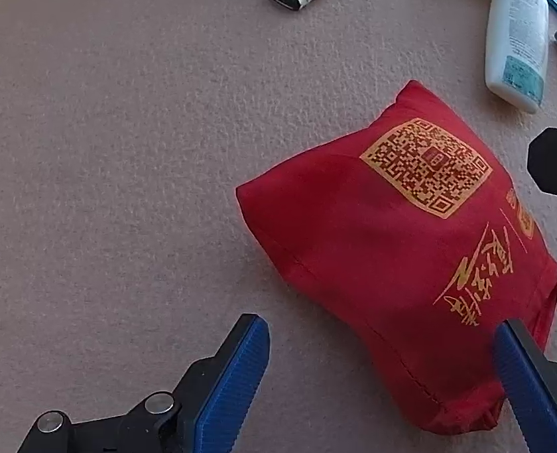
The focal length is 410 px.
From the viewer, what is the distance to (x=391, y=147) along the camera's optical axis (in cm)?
12.9

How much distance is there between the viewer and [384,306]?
11.8 centimetres

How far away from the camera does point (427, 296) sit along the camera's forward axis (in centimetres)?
11.6

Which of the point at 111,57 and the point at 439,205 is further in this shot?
the point at 111,57

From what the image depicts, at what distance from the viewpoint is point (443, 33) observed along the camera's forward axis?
0.696ft

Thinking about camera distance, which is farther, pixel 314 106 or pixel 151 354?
pixel 314 106

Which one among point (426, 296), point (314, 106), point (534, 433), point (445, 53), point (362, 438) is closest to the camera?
point (534, 433)

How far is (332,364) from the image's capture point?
0.147 meters

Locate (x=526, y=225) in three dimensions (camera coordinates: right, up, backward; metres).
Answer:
(0.090, 0.000, -0.130)

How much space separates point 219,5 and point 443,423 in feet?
0.720

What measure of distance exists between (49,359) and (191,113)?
11.9 cm

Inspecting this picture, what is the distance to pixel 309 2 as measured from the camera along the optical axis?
0.206m

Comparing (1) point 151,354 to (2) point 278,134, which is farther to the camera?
(2) point 278,134

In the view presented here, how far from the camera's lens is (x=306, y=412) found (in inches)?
5.50

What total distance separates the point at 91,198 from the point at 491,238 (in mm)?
153

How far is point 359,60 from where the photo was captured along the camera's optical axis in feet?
0.642

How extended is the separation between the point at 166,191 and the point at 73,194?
4.2 centimetres

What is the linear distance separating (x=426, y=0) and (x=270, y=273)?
0.651ft

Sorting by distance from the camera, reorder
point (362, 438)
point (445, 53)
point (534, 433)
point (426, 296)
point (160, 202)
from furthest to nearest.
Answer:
point (445, 53), point (160, 202), point (362, 438), point (426, 296), point (534, 433)

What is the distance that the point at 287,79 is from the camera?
0.611ft

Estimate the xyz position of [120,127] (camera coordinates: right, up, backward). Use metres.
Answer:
(-0.072, 0.042, -0.169)

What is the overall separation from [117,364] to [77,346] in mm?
17

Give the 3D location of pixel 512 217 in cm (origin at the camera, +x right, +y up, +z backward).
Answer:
(8.2, 0.3, -12.7)
